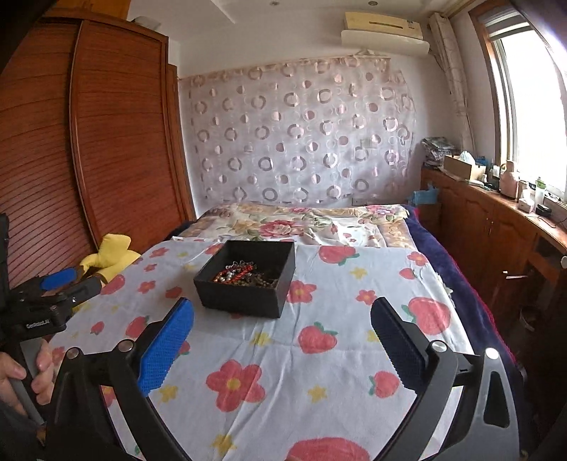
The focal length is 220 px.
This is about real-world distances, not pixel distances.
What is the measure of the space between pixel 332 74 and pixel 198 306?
2.129 meters

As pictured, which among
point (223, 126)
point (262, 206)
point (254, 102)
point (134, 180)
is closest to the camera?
point (134, 180)

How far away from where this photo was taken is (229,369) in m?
0.217

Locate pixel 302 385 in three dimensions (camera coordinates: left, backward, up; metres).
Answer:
(-0.021, -0.194, -0.156)

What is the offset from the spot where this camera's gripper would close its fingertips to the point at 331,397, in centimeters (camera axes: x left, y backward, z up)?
(-4.9, -4.8, -12.5)

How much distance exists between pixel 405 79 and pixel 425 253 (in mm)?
1767

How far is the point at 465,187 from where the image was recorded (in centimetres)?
111.4

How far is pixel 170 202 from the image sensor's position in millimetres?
1247

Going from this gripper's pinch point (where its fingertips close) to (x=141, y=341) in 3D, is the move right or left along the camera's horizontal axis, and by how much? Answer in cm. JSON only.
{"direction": "left", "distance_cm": 5.6}

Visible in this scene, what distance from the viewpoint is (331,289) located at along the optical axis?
1.102ft

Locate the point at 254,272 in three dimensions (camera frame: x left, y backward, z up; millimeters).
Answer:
(50, -387, -59)

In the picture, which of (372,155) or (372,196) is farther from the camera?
(372,196)

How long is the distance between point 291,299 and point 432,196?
69.54 inches

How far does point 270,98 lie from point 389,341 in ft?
7.133

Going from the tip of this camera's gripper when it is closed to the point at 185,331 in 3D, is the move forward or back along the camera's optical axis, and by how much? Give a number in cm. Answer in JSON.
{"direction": "back", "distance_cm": 3.4}

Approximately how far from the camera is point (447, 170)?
1.354 meters

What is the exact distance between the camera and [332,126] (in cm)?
179.4

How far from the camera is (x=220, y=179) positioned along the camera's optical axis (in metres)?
2.198

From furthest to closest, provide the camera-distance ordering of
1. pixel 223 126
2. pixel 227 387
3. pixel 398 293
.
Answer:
1. pixel 223 126
2. pixel 398 293
3. pixel 227 387

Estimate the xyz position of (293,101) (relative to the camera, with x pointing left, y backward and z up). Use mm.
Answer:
(-104, -1743, 1284)

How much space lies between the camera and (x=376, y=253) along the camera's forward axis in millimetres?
415

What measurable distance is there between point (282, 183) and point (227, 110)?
0.949 metres

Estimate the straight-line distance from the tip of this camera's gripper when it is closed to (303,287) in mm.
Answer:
225

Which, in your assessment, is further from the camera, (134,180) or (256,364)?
(134,180)

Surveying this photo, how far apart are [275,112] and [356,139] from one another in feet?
2.616

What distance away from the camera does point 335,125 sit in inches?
70.35
